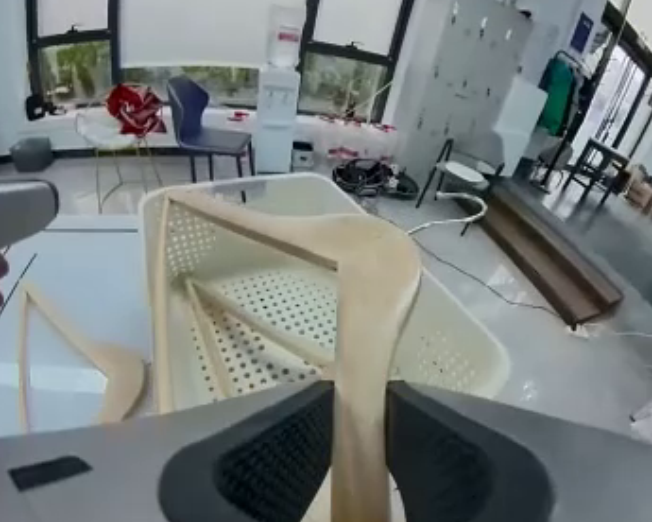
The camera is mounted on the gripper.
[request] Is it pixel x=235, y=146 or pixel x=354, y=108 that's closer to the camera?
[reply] pixel x=235, y=146
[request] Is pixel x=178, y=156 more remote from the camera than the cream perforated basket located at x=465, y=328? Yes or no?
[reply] yes
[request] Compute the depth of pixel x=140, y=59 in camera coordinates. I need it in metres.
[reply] 2.04
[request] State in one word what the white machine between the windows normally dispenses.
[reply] Water
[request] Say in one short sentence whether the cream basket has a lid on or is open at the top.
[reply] The cream basket is open at the top.
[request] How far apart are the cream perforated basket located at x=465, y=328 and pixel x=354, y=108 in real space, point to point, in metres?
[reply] 3.00
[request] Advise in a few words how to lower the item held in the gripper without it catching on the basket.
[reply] Keep its ends clear of the rim
